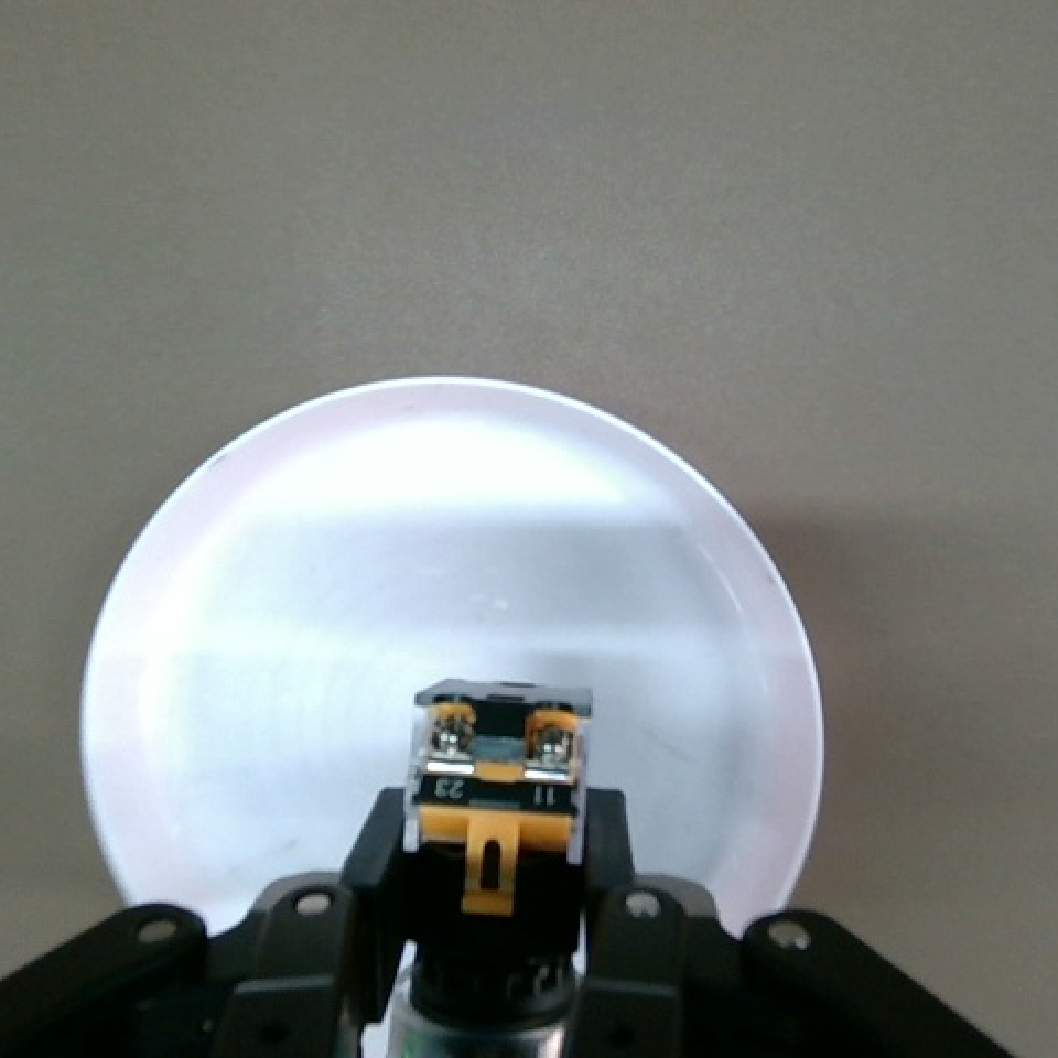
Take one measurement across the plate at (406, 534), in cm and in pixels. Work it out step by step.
Real size ≈ 18.1 cm
Edge pixels: (88, 656), (809, 653)
Size in the image = sqrt((809 - 88)^2 + (656 - 653)^2) = 721 px
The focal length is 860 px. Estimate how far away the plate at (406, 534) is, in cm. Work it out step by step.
Distance from the camera = focal length * real size / size in the image = 860 * 18.1 / 721 = 21.6 cm
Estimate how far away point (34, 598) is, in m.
0.231
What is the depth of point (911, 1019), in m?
0.094
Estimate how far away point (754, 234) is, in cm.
21.4
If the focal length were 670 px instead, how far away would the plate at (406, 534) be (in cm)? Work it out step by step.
Distance from the camera = focal length * real size / size in the image = 670 * 18.1 / 721 = 16.8 cm
